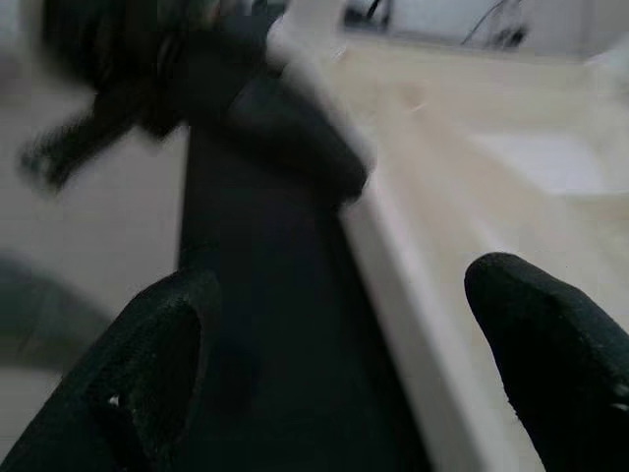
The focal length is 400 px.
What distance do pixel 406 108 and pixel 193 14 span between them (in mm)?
241

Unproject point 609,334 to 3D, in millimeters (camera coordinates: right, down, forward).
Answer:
(46, 16, 62)

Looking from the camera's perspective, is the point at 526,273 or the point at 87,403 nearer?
the point at 87,403

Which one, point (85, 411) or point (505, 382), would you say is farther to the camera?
point (505, 382)

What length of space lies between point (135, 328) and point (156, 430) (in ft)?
0.057

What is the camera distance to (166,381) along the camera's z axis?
0.070 m

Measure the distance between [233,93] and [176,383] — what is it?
80mm

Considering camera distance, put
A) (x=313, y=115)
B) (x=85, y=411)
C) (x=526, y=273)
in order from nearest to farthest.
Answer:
(x=85, y=411), (x=526, y=273), (x=313, y=115)

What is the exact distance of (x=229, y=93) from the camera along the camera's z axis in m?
0.116

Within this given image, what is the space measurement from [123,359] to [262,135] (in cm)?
7.4

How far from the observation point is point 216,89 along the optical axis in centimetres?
11.7

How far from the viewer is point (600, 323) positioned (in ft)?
0.211

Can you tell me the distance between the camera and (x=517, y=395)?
0.080m

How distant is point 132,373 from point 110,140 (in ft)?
0.308

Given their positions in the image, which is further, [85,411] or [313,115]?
[313,115]

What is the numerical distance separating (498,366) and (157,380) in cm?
7.1

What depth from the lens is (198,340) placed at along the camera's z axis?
0.274ft

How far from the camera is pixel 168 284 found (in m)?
0.083

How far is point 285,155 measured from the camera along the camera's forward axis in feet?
0.389

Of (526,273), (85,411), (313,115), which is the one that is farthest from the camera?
(313,115)

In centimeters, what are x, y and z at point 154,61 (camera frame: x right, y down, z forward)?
(-4.9, -5.3, 12.2)

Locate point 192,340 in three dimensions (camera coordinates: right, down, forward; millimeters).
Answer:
(-25, 22, 81)

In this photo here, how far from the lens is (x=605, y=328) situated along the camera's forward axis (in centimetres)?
6.3
